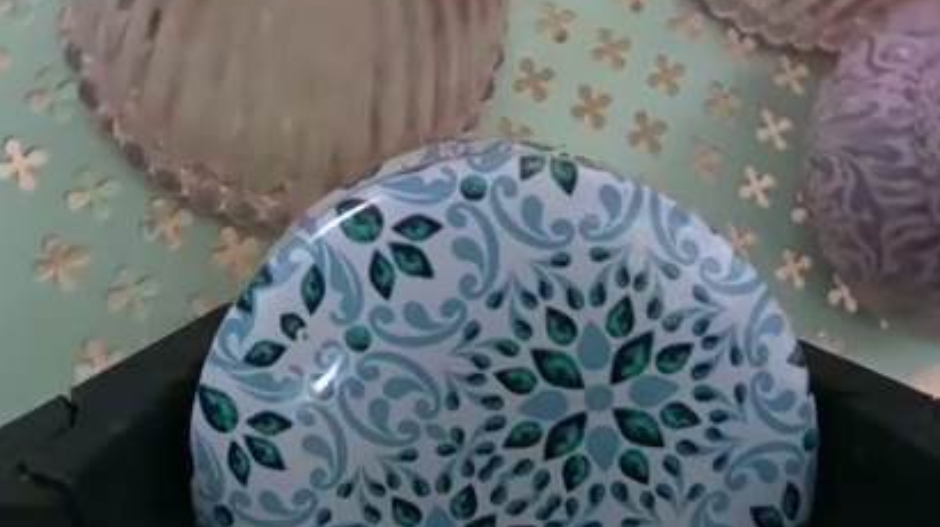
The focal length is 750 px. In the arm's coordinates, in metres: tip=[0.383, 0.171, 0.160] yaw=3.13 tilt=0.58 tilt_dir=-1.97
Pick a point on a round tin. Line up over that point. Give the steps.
Round tin: pixel (505, 406)
Where the gripper would land: (476, 335)
Offset right in the picture ≈ -0.009 m (as if seen from straight overhead; perspective puts the point's pixel right of the landing spot)
Offset up in the picture ≈ -0.008 m
Picture right, in the arm's axes = (cos(yaw), sin(yaw)) = (cos(3.13), sin(3.13)) = (-1.000, 0.012)
Picture up, in the arm's axes = (-sin(yaw), cos(yaw)) = (-0.012, -1.000)
Move = offset right × picture right + offset up × picture up = -0.009 × (-1.000, 0.012) + (-0.008) × (-0.012, -1.000) = (0.009, 0.008) m
New position = tip + move = (0.383, 0.171) + (0.009, 0.008) = (0.392, 0.179) m
Length of the move = √(0.009² + 0.008²) = 0.012 m
Lined up already (within 0.02 m)? 0.012 < 0.02, so yes
